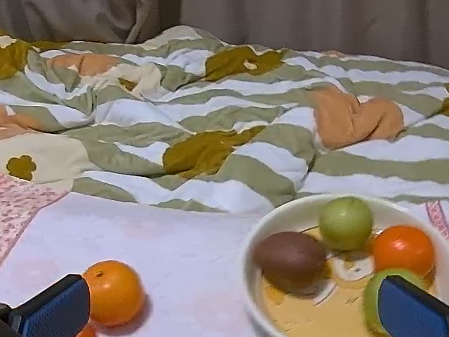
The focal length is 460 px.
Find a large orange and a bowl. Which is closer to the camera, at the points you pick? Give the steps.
Large orange: at (118, 295), depth ≈ 35.5 cm
Bowl: at (296, 216), depth ≈ 44.8 cm
Depths: 35.5 < 44.8
Closer to the camera: large orange
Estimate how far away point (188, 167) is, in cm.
88.1
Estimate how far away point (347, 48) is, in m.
1.461
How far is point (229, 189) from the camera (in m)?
0.755
